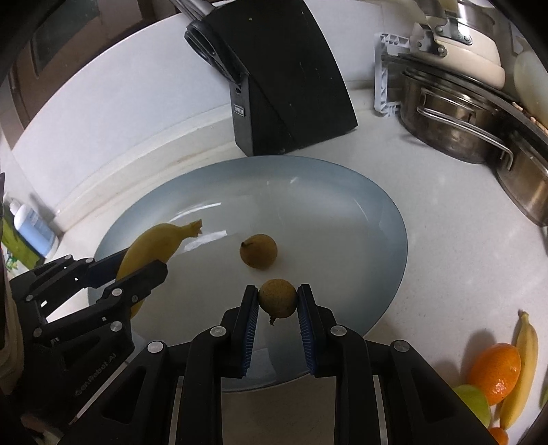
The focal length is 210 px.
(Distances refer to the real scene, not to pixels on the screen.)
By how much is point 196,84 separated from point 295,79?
158mm

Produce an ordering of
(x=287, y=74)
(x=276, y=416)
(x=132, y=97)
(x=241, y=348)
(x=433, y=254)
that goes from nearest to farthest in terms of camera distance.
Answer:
(x=241, y=348), (x=276, y=416), (x=433, y=254), (x=287, y=74), (x=132, y=97)

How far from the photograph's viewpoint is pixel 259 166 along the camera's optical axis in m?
0.219

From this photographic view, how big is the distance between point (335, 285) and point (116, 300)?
0.458 ft

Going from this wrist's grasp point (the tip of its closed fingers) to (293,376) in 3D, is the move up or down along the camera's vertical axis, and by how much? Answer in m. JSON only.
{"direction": "down", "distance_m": 0.038}

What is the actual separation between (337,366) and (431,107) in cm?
32.3

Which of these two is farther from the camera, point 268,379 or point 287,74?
point 287,74

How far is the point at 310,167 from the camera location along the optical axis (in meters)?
0.202

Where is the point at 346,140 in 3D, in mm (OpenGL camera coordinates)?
(99, 135, -268)

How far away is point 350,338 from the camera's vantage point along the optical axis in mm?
70

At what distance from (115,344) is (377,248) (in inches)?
6.76

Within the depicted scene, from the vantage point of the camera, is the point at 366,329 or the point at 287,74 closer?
the point at 366,329

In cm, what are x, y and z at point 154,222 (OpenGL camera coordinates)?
(-14.3, 1.5, -21.8)

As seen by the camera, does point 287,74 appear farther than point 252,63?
Yes

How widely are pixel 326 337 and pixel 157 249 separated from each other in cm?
12.5

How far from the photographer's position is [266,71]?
17.2cm

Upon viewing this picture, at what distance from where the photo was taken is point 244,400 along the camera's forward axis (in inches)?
4.09

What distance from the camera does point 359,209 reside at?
0.558 ft

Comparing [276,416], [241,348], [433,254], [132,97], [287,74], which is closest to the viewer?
[241,348]

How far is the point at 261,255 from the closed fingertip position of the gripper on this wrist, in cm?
3.1

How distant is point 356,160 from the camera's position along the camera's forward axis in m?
0.236

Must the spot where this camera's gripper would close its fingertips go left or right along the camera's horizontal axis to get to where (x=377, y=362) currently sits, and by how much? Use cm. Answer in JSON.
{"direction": "right", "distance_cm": 3.6}

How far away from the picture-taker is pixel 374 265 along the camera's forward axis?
0.136 meters

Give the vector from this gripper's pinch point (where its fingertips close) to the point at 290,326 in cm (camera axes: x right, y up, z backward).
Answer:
(0.7, -2.2, 0.2)

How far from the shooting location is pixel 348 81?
0.991 ft

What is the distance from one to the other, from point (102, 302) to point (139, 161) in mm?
286

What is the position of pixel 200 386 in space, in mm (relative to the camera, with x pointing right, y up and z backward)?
(-22, -44, -46)
